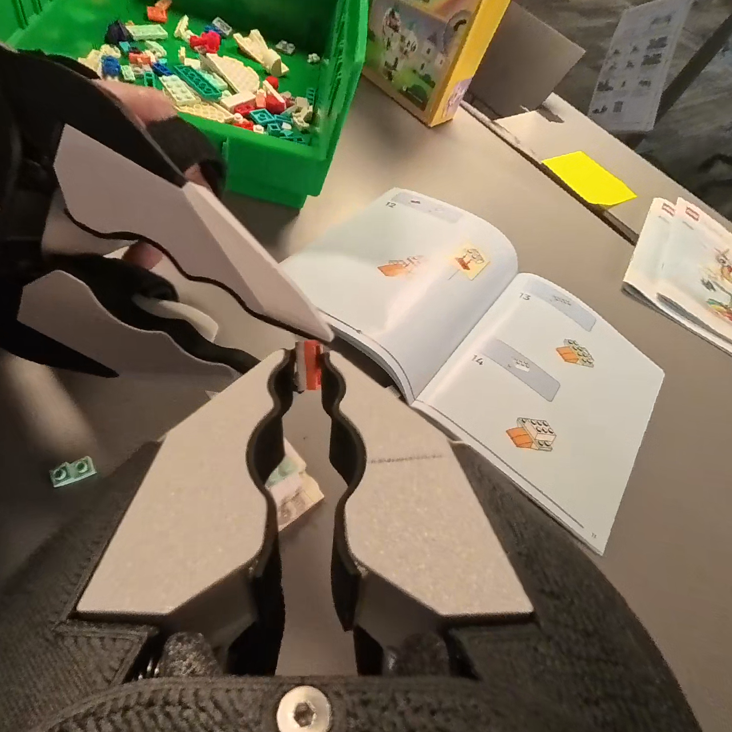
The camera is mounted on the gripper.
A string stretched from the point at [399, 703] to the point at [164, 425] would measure 19.4 centimeters.
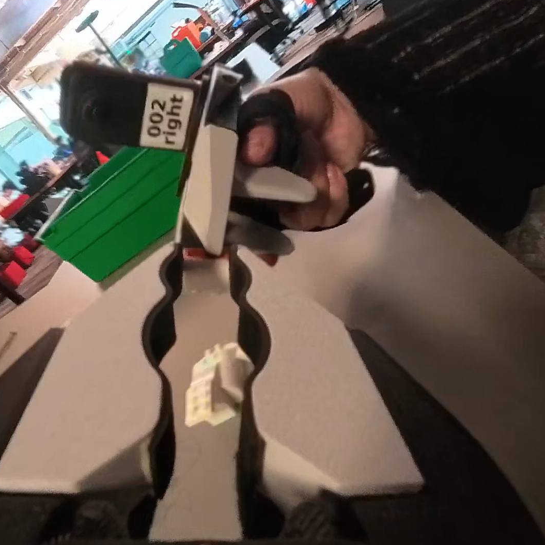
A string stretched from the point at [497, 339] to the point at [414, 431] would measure 13.1 centimeters.
